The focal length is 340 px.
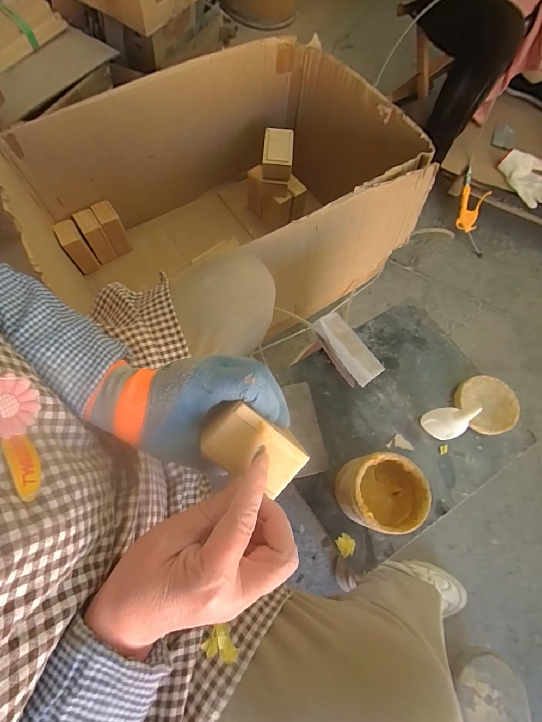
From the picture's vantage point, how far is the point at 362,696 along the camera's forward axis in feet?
0.95

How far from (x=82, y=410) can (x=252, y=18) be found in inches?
70.03

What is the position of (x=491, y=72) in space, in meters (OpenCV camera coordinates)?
(0.518, -0.678, 0.792)

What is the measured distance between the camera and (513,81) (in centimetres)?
105.9

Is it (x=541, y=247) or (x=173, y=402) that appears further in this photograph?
(x=541, y=247)

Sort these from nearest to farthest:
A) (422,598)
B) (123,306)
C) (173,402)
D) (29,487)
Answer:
(29,487)
(173,402)
(123,306)
(422,598)

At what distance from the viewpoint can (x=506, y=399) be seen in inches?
18.89

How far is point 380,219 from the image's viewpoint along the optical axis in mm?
770

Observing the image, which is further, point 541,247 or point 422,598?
point 541,247

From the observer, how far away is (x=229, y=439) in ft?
0.83

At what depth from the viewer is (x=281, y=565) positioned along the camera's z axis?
0.21 metres

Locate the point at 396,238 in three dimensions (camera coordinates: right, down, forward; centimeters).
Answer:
(31.6, -30.9, 85.0)

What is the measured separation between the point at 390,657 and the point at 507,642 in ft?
1.97

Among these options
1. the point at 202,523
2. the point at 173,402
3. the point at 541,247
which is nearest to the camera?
the point at 202,523

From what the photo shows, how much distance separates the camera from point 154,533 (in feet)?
0.73

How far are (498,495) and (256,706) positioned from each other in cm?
74.1

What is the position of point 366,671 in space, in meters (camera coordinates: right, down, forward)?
(0.086, 0.281, 0.305)

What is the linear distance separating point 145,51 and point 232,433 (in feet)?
4.19

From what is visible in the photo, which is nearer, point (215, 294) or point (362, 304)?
point (215, 294)

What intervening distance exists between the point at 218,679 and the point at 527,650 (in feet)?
2.45

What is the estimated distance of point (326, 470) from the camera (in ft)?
1.48

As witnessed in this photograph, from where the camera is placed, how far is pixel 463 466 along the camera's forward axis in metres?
0.46

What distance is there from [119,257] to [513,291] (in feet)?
3.83
